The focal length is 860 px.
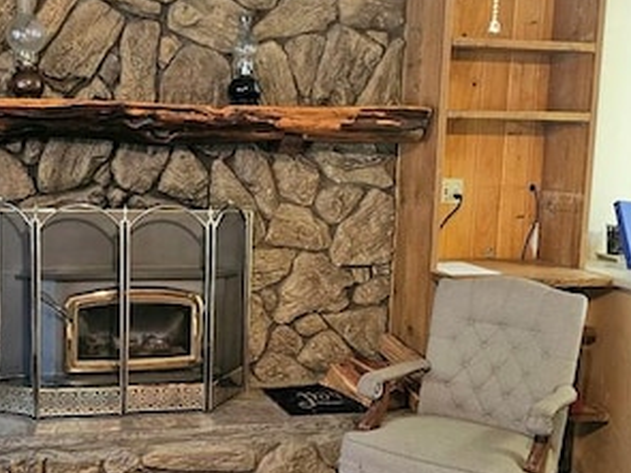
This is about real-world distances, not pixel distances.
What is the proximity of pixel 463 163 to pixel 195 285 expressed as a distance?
52.7 inches

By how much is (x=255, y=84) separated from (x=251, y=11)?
33 centimetres

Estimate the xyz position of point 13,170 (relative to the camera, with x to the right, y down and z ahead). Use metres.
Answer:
(-1.16, -0.26, 3.22)

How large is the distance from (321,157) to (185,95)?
635 mm

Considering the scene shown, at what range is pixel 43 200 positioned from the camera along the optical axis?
3.26 metres

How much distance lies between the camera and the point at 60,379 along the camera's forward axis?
315cm

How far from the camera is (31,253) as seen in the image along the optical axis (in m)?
3.05

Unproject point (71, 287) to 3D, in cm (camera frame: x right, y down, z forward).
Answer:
(-91, 19, 314)

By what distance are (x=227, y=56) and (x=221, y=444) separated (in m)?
1.54

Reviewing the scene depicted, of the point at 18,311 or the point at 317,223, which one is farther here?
the point at 317,223

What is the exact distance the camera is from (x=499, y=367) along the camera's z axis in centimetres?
314

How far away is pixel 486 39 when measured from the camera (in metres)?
3.61

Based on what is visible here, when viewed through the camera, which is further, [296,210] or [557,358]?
[296,210]

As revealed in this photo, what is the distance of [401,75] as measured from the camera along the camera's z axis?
3.79 metres

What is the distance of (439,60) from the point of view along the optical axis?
3522mm

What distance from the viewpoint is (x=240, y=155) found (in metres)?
3.54

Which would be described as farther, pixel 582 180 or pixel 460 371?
pixel 582 180

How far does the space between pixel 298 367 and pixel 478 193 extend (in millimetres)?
1105

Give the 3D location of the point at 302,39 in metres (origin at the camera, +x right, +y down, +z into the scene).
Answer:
(-0.06, -0.81, 3.61)

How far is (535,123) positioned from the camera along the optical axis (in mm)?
4003

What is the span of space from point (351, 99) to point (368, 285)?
797 millimetres
